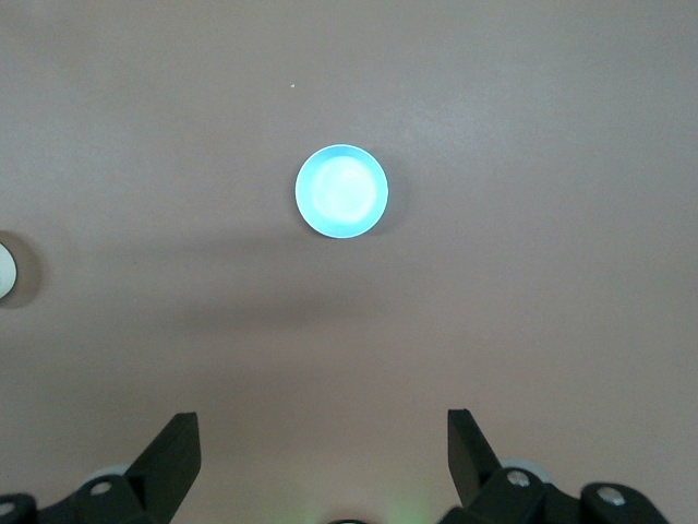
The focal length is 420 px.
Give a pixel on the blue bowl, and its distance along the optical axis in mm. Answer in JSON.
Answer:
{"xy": [341, 191], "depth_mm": 586}

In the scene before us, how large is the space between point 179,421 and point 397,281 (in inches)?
19.21

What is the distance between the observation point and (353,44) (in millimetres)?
546

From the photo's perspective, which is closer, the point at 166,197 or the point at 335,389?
the point at 166,197

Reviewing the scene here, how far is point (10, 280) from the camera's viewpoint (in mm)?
617

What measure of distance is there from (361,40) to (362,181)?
18.0 cm

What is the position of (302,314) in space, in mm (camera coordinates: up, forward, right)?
(-76, 629, -73)

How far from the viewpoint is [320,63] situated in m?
0.554

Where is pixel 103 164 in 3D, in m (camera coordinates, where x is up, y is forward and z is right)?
(0.141, 0.596, -0.354)

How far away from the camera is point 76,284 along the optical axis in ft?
2.088

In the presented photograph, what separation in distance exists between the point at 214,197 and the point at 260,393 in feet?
1.012

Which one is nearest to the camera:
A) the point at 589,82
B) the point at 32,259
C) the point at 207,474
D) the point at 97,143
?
the point at 589,82

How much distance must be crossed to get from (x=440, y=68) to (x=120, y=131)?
44.5 cm

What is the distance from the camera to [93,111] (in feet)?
1.907

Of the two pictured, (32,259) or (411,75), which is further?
(32,259)

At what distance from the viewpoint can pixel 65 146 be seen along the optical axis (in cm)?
59.3

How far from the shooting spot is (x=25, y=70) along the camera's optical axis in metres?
0.574

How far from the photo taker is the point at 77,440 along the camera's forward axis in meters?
0.695
